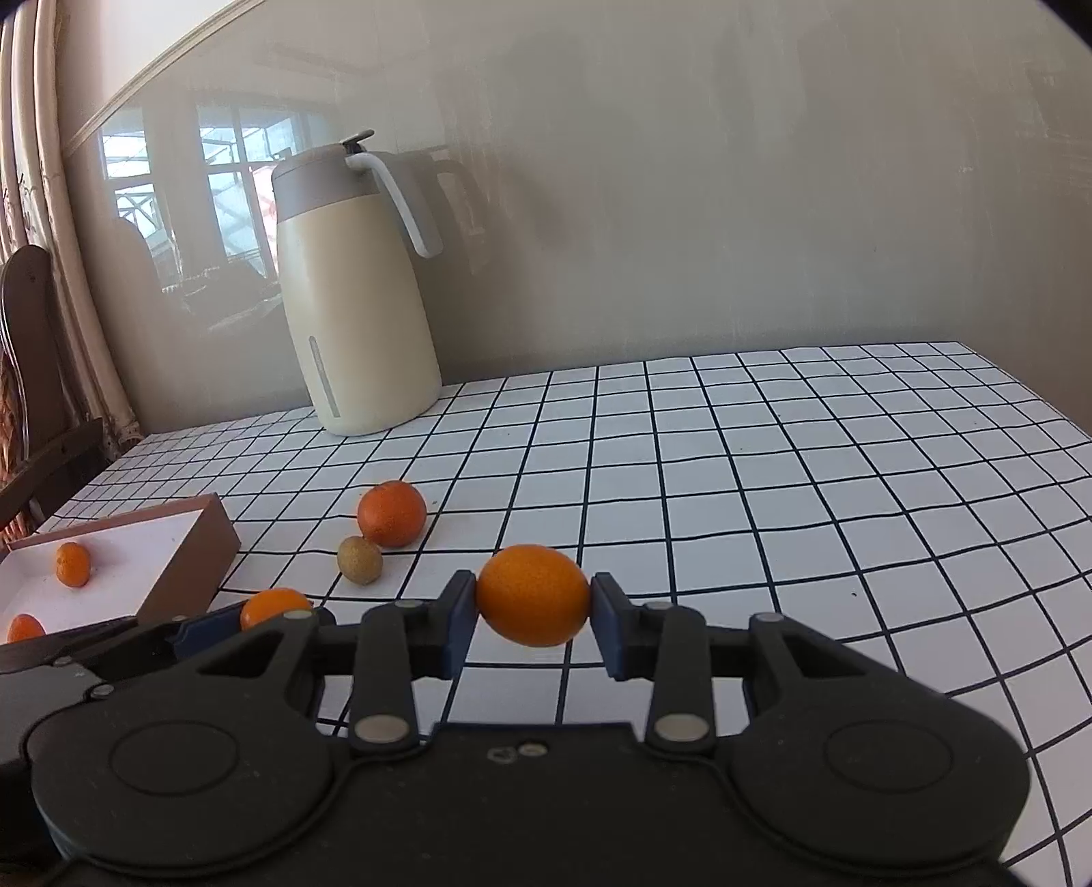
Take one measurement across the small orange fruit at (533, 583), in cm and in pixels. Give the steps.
Real span ≈ 2.6 cm
Endpoints: (533, 544), (533, 646)
Span in the image = 646 − 544 = 102 px
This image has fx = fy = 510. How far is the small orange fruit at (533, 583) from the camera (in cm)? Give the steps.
Depth = focal length × real span / span in the image = 510 × 2.6 / 102 = 13.0 cm
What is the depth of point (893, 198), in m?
0.379
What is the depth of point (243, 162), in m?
0.467
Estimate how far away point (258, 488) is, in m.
0.409
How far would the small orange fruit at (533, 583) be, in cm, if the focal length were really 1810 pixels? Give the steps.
Depth = focal length × real span / span in the image = 1810 × 2.6 / 102 = 46.1 cm
